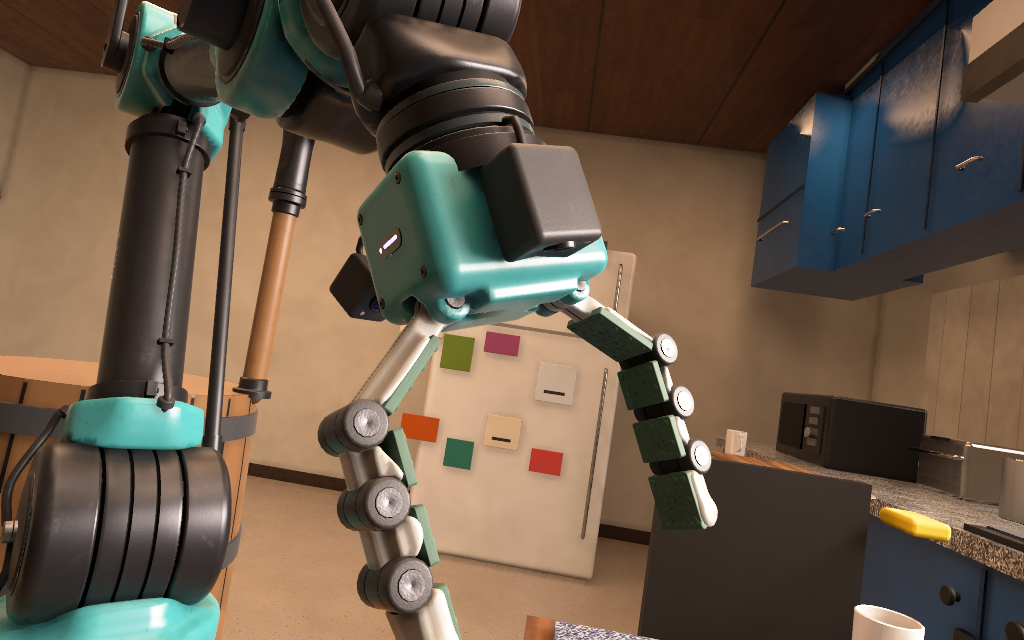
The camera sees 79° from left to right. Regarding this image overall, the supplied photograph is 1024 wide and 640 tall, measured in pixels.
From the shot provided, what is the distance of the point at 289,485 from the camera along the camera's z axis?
457.8cm

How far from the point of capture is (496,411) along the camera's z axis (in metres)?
3.548

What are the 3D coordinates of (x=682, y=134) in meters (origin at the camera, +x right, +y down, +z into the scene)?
(1.258, -1.369, 4.545)

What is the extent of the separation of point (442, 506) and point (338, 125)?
3413mm

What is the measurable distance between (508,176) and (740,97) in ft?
13.631

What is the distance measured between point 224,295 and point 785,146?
3.953 meters

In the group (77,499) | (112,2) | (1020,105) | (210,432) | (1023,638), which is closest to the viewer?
(77,499)

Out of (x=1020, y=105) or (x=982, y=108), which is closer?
(x=1020, y=105)

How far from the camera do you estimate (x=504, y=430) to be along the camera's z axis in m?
3.522

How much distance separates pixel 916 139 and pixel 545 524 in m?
2.627

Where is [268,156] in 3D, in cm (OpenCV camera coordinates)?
(-195.6, -131.3, 494.7)

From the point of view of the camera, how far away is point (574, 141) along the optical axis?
4.774 m

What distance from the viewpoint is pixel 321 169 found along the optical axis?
4905mm

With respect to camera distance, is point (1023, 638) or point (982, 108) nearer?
point (1023, 638)

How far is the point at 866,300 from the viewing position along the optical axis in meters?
4.508

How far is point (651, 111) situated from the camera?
424.8cm

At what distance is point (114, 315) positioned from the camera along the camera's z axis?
0.517 meters

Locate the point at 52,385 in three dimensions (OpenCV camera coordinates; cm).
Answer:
(-49.7, 7.1, 66.7)

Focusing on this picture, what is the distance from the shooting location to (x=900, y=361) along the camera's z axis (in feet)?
13.563

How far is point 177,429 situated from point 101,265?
5434 millimetres

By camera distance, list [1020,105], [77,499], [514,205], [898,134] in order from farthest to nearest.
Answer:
[898,134], [1020,105], [77,499], [514,205]

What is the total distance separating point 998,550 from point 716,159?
3.839m

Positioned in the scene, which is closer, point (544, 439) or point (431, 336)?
point (431, 336)
